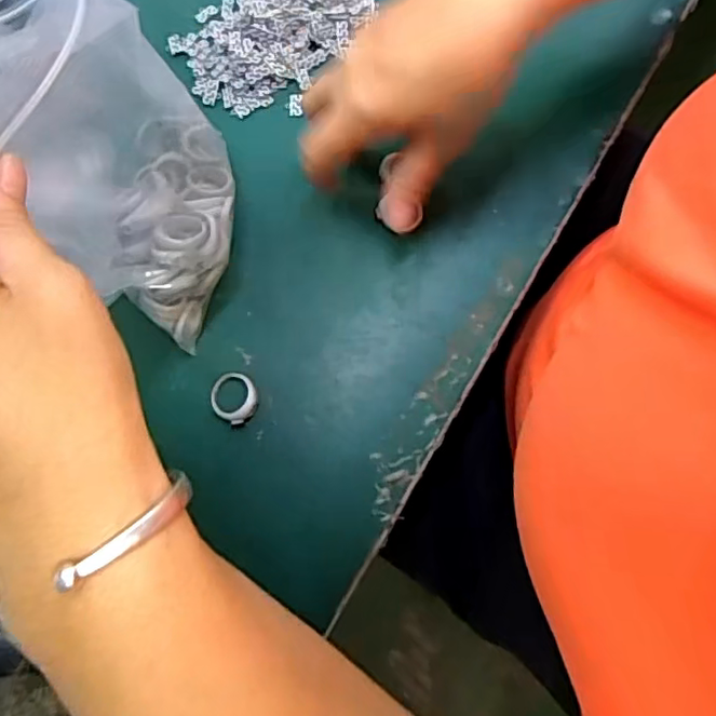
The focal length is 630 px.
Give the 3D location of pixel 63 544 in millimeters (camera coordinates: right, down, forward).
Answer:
(-71, 42, 159)

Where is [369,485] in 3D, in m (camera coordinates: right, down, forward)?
(0.005, 0.058, 0.327)

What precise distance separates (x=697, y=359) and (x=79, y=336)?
0.175 meters

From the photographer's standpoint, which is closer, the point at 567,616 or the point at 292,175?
the point at 567,616

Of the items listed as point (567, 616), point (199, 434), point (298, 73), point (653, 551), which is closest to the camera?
point (653, 551)

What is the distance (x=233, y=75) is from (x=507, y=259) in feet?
0.655

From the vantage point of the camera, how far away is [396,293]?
34.2 centimetres

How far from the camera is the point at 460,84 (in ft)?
0.824

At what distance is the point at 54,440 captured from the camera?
0.498 ft

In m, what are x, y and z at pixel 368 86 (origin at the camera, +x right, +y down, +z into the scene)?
(0.004, -0.122, 0.261)

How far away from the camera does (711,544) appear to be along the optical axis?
0.157 metres

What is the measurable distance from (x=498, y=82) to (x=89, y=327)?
0.630ft

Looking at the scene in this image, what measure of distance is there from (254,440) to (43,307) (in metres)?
0.182

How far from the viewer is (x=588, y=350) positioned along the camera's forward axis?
9.58 inches

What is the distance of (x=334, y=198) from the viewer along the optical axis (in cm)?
34.6

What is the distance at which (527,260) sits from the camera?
0.343m

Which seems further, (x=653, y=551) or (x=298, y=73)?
(x=298, y=73)

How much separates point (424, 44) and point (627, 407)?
16.4 cm

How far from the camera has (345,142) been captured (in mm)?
283

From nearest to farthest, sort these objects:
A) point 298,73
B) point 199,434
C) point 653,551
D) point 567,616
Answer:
point 653,551 < point 567,616 < point 199,434 < point 298,73

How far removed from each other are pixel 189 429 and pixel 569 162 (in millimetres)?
257

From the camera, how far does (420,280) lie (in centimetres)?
34.2
